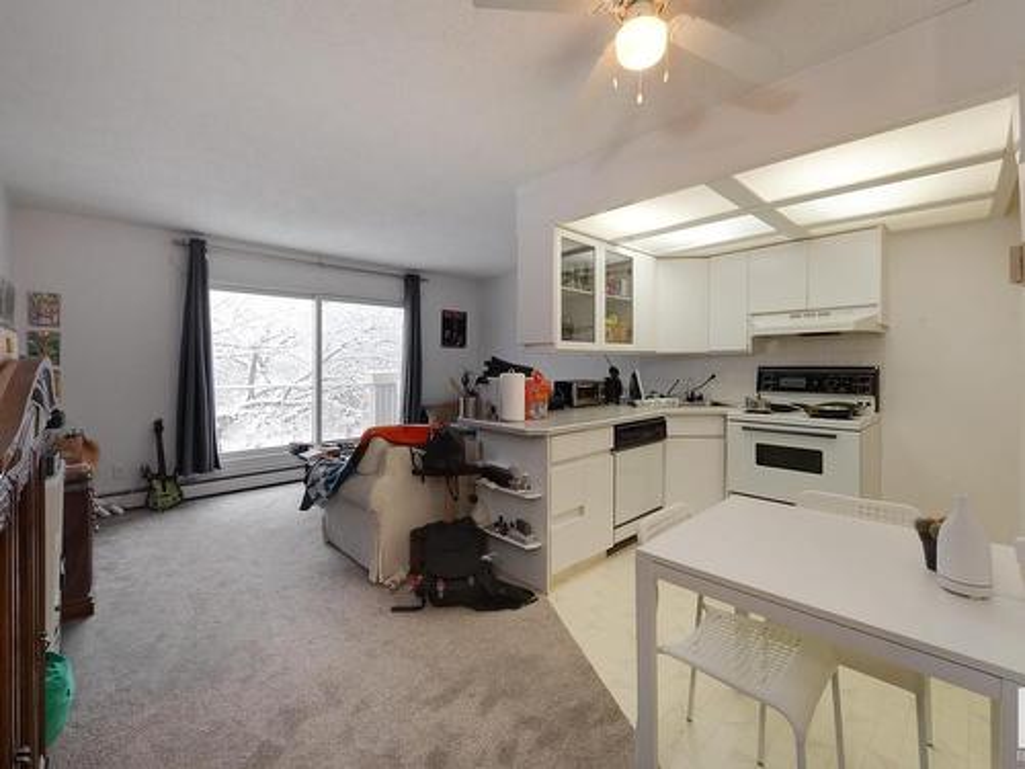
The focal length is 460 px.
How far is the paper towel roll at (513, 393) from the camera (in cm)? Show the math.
Edges: (511, 372), (511, 422)
True size ~ 28.7 cm
Size in the image = 422 - 372 = 50 px
Distance = focal length * true size / size in the image = 460 * 28.7 / 50 = 264.0 cm
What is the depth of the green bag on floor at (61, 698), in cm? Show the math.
Edges: (50, 650), (50, 746)
True size ~ 26.6 cm
Size in the image = 746 - 650 = 96 px
Distance = focal length * true size / size in the image = 460 * 26.6 / 96 = 127.5 cm
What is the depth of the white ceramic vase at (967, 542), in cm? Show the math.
Edges: (964, 498), (964, 596)
True size ~ 20.2 cm
Size in the image = 596 - 498 = 98 px
Distance = focal length * true size / size in the image = 460 * 20.2 / 98 = 94.8 cm
